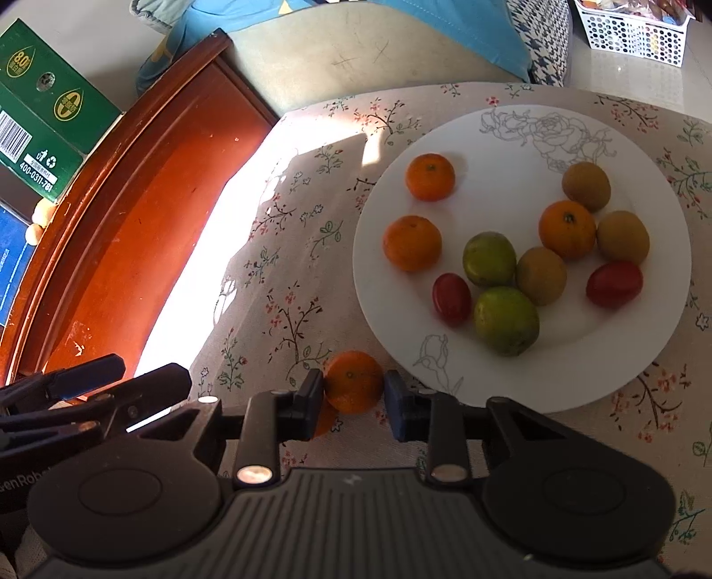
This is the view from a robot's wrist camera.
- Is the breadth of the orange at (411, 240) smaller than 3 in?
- Yes.
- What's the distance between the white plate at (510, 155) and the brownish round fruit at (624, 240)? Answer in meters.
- Approximately 0.101 m.
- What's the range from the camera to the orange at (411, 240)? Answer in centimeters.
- Approximately 17.3 cm.
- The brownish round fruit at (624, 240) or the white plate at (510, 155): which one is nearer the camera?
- The brownish round fruit.
